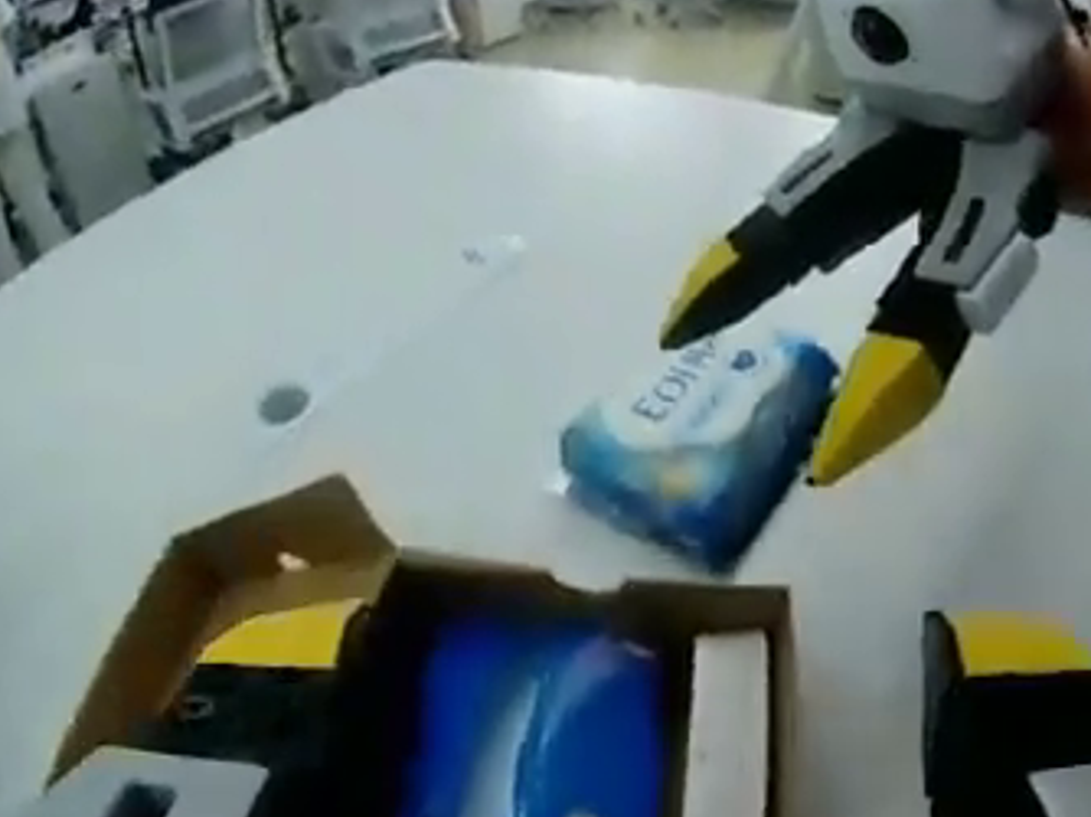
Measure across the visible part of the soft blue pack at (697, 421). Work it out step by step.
Real span ~ 12.8 cm
Edges: (635, 531), (752, 327)
Span in pixels = sqrt((752 - 635)**2 + (531 - 327)**2) = 235 px
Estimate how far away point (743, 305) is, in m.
0.27
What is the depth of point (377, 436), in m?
0.42
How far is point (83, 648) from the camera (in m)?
0.28
